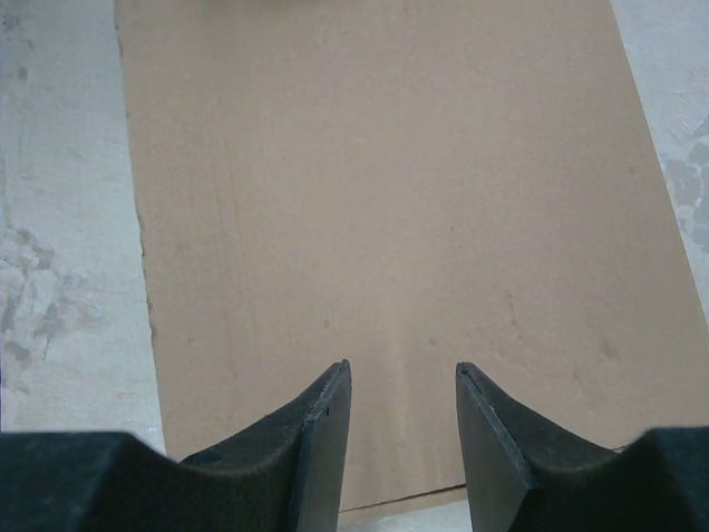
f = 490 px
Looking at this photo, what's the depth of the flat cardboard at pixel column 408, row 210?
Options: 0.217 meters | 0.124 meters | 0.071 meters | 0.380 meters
0.217 meters
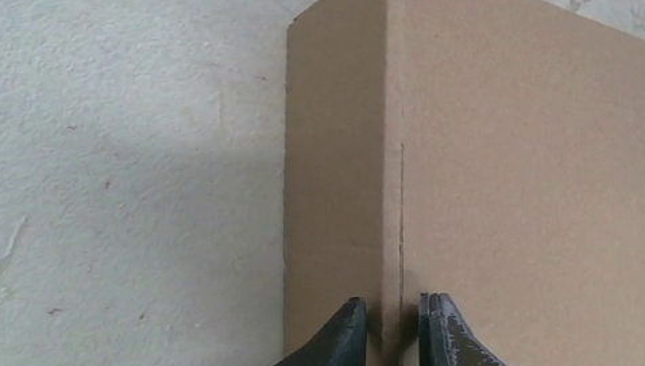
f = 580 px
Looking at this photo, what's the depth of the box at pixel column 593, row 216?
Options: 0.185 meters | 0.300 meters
0.185 meters
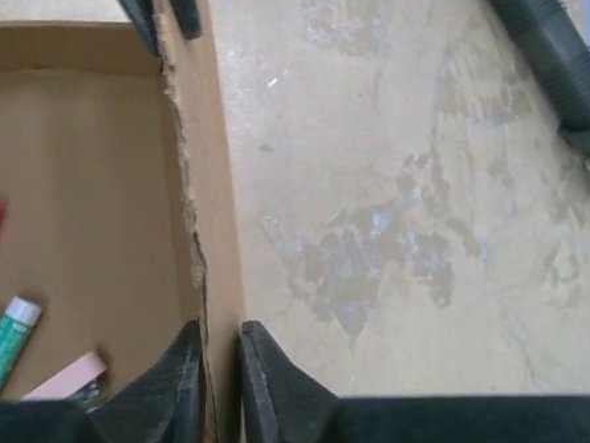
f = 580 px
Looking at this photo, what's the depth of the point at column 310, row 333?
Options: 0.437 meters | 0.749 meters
0.437 meters
